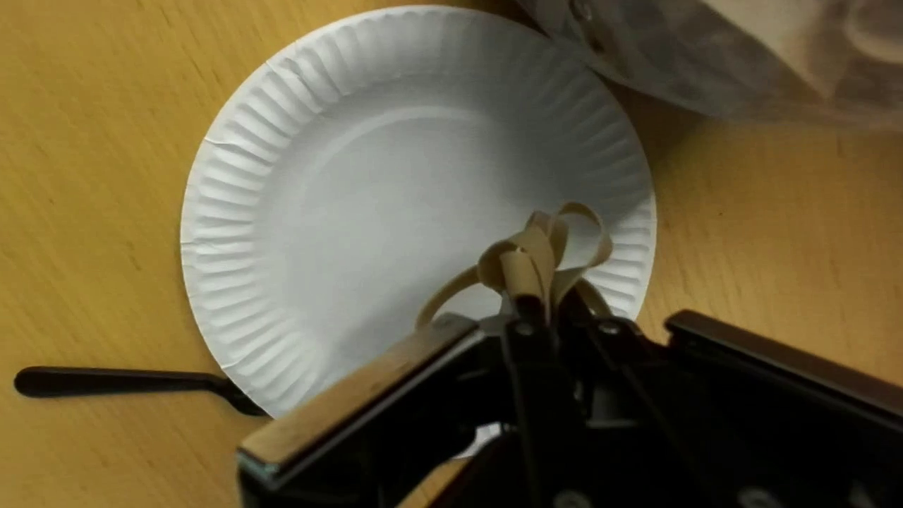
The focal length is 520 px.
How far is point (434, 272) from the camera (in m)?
0.267
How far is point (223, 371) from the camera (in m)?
0.258
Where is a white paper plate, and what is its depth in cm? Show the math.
Position in the image: (421, 125)
Endpoints: (182, 252), (631, 128)
Apparent size = √((631 − 182)² + (252 − 128)²) = 466 px
Real size ≈ 21.7 cm
Distance from the camera = focal length × real size ÷ apparent size = 520 × 21.7 ÷ 466 = 24.2 cm
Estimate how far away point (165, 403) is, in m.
0.275
